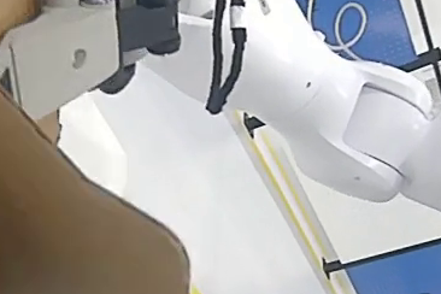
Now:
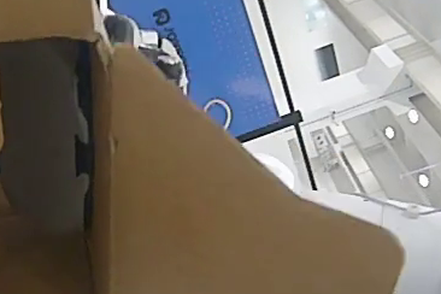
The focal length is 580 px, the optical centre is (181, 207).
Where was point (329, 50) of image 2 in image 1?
out of view
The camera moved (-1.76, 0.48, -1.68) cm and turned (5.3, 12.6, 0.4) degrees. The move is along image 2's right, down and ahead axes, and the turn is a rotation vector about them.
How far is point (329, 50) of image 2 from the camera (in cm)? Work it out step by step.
Same point in image 1: out of view, so can't triangulate
Depth: about 619.0 cm
